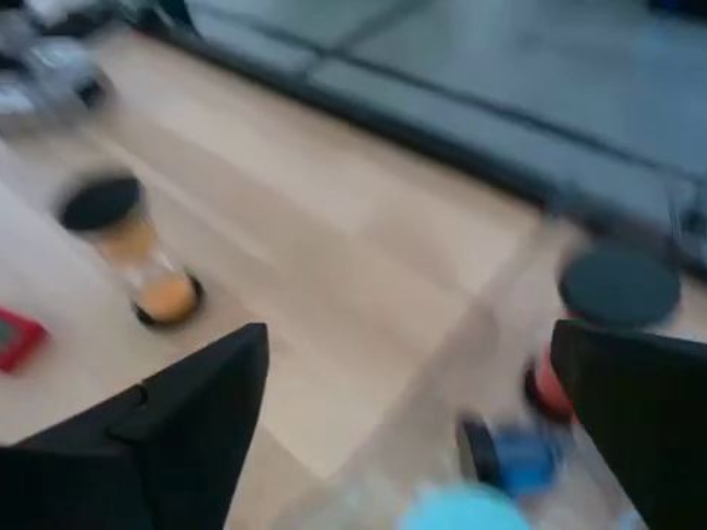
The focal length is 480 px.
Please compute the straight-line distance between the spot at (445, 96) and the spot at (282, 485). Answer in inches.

About 76.2in

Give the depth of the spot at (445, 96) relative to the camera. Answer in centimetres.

About 196.0cm

